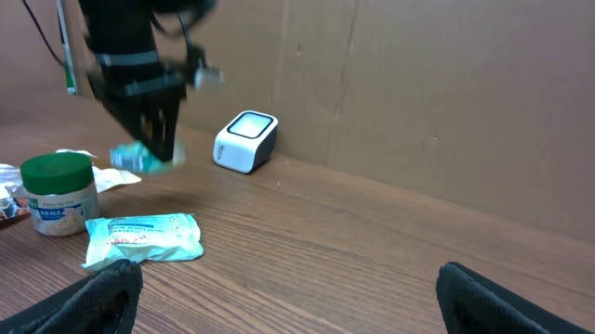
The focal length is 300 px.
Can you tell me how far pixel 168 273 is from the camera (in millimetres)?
332

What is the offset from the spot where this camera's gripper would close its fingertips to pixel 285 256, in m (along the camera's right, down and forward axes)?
(-0.011, 0.081, 0.289)

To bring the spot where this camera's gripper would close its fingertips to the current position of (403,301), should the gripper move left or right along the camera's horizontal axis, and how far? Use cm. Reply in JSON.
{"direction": "right", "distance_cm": 12.3}

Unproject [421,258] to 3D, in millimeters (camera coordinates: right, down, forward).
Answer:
(177, 129, 418)

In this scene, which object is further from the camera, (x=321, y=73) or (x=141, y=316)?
(x=321, y=73)

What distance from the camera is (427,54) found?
1.711ft

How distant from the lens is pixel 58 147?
1.866ft

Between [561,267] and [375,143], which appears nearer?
[561,267]

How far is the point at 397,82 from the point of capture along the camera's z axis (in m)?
0.556

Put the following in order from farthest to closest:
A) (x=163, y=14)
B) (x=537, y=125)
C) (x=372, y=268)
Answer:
1. (x=537, y=125)
2. (x=372, y=268)
3. (x=163, y=14)

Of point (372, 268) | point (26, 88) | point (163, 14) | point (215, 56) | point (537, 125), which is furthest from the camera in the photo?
point (26, 88)

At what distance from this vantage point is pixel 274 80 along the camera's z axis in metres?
0.653

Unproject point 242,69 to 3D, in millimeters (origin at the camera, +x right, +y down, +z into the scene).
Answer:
(-118, -218, 676)

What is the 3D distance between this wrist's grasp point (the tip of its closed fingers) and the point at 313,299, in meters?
0.259

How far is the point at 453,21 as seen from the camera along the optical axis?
49.1 centimetres

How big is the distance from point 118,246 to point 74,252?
69mm

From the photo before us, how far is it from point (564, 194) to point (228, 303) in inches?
22.50

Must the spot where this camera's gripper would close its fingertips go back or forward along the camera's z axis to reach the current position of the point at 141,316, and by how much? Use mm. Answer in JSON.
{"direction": "forward", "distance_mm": 186}

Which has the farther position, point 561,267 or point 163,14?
point 561,267

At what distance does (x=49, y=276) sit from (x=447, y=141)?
610mm

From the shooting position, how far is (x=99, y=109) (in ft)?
2.647

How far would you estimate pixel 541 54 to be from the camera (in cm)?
45.9

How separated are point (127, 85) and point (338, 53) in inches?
15.85

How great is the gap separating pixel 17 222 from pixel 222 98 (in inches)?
17.89

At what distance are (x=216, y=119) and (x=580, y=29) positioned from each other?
69.2 centimetres

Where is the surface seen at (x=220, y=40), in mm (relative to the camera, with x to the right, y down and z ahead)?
(-166, -283, 676)

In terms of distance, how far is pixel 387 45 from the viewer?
1.782 ft
